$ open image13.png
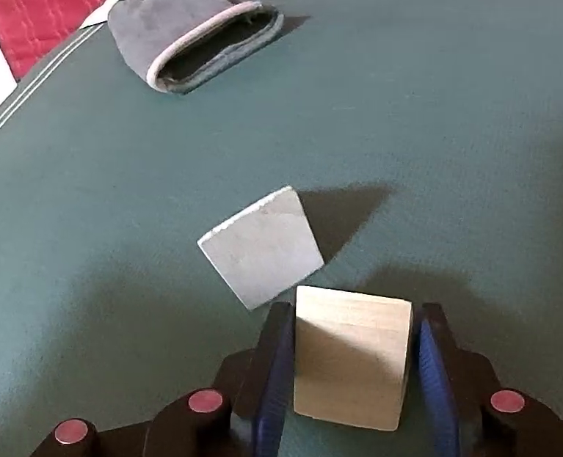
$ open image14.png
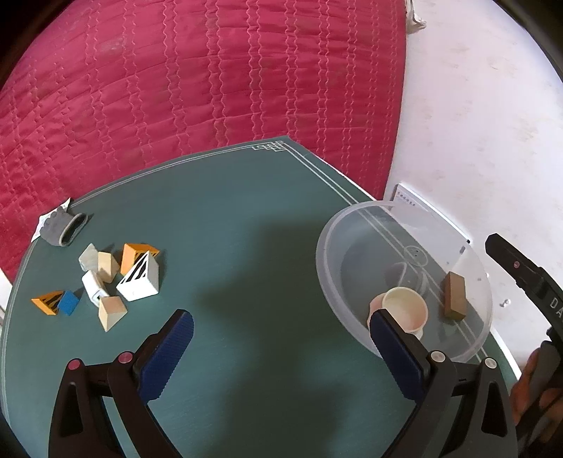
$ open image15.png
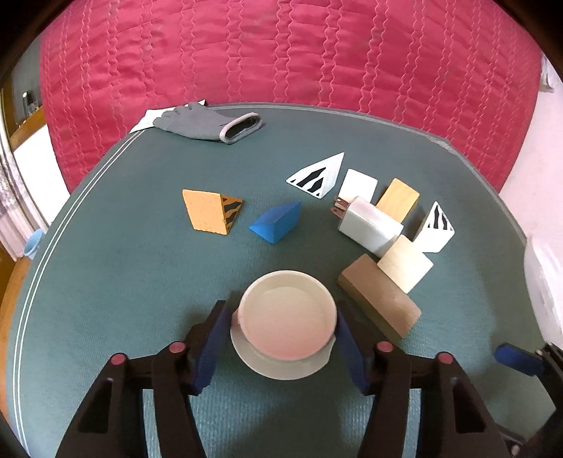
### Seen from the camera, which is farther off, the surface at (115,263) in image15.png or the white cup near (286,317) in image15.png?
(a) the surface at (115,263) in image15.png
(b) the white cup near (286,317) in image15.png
(a)

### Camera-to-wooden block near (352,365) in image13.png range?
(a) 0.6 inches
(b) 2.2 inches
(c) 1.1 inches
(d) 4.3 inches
(d)

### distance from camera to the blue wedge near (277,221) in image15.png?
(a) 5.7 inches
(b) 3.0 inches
(a)

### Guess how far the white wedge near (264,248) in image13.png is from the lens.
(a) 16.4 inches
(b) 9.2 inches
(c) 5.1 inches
(c)

